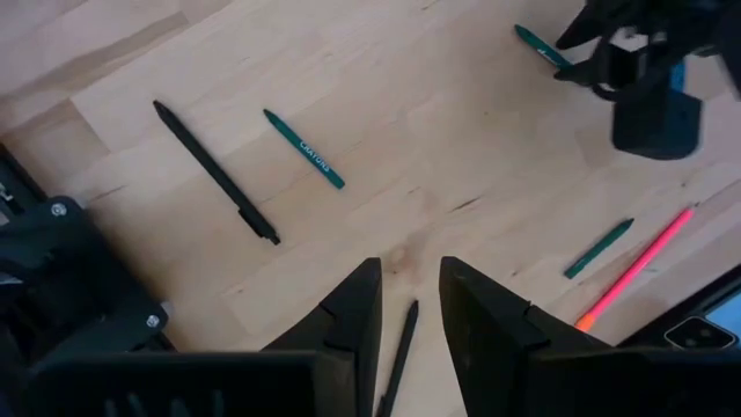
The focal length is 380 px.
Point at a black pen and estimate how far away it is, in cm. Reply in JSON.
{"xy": [250, 214], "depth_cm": 31.5}
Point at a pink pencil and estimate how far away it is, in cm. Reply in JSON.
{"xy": [675, 226], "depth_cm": 38.7}
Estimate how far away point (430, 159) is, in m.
0.336
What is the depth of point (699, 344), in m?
0.371
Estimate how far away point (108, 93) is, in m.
0.285
